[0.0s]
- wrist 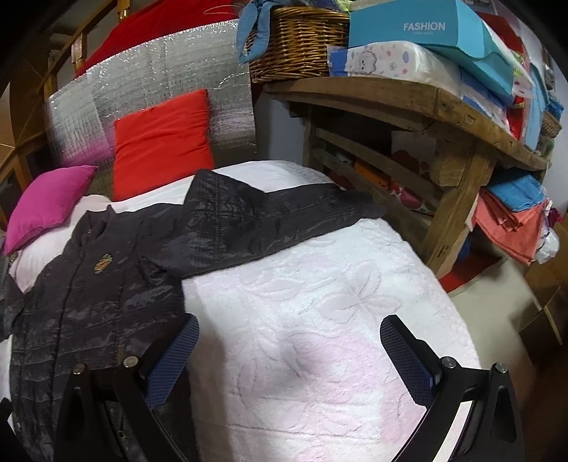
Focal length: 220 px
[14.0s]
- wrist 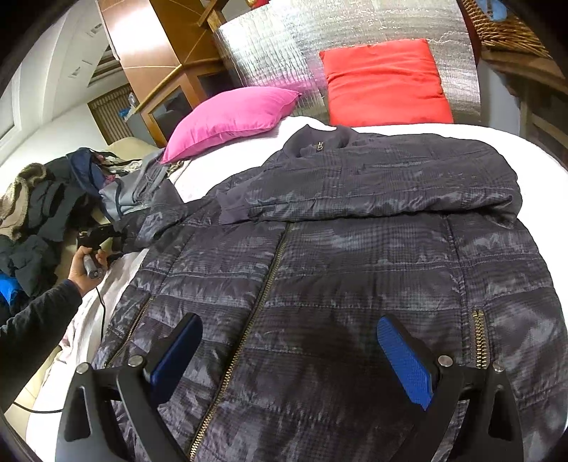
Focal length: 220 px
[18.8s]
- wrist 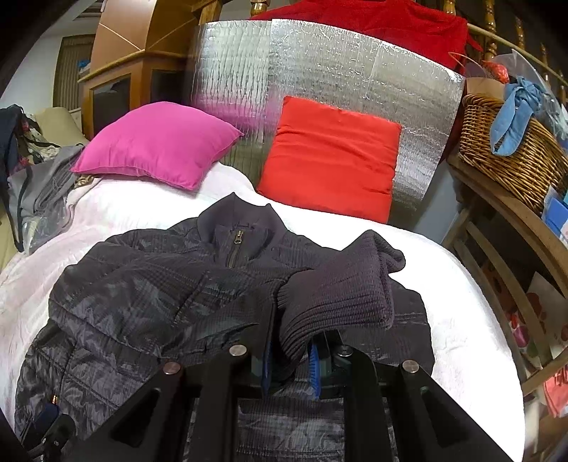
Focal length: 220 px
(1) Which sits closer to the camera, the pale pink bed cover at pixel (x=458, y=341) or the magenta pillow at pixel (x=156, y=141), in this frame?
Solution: The pale pink bed cover
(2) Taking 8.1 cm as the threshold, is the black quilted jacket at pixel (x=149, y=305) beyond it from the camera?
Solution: Yep
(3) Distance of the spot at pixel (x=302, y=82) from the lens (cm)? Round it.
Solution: ~56 cm
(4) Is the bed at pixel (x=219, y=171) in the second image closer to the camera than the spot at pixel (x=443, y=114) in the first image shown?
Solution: Nope
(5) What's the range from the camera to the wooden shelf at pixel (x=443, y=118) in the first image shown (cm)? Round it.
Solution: ~16 cm
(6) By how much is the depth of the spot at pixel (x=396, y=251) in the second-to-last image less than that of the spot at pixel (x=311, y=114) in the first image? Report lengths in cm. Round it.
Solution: 64 cm
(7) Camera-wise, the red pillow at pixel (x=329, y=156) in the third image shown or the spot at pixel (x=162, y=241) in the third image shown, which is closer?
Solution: The spot at pixel (x=162, y=241) in the third image shown
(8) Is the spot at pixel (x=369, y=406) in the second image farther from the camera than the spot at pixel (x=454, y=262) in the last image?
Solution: Nope
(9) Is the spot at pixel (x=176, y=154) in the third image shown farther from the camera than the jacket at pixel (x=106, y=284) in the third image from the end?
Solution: Yep
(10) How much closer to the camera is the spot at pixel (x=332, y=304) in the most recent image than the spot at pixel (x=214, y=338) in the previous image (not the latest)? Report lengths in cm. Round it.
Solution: 8 cm
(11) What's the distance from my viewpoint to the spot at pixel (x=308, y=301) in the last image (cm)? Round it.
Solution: ~10 cm
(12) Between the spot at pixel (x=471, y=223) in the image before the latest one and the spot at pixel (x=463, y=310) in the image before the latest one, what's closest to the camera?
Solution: The spot at pixel (x=463, y=310) in the image before the latest one
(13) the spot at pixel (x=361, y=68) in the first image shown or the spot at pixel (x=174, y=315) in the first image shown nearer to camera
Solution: The spot at pixel (x=174, y=315) in the first image shown
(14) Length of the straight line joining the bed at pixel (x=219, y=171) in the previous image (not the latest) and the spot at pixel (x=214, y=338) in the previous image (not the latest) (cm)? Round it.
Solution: ~48 cm
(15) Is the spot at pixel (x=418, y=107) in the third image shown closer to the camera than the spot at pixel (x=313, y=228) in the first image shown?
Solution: Nope
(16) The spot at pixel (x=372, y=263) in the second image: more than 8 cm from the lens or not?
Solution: Yep
